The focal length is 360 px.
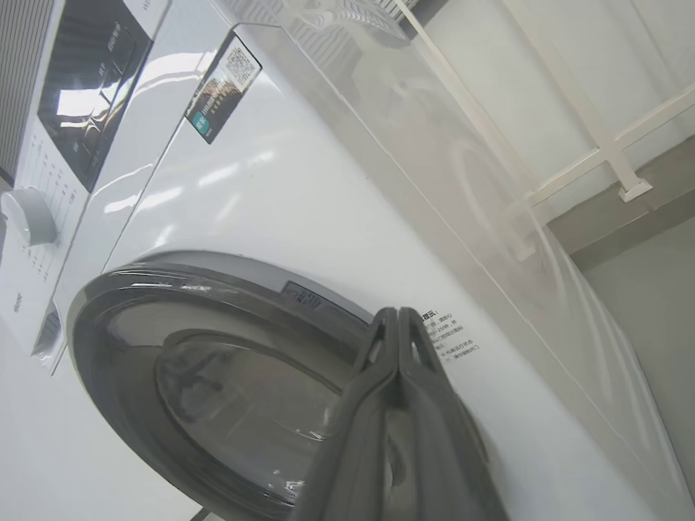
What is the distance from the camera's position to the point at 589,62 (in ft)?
2.761

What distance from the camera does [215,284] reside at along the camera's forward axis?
0.710ft

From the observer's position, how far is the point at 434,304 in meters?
0.185

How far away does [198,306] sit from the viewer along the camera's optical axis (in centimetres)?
23.1

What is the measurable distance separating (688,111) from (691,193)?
9.59 inches

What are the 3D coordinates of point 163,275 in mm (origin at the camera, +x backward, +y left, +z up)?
(-231, 112, -10)

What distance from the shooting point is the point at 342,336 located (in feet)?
0.657

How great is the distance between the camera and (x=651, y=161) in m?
0.946

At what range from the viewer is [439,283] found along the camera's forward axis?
0.180 metres

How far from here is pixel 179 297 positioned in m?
0.230

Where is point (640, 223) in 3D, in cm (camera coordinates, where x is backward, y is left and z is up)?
(-87.1, -77.7, 10.1)

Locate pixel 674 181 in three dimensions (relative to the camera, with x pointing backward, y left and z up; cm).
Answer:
(-83.1, -83.7, 20.7)

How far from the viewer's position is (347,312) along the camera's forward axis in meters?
0.206
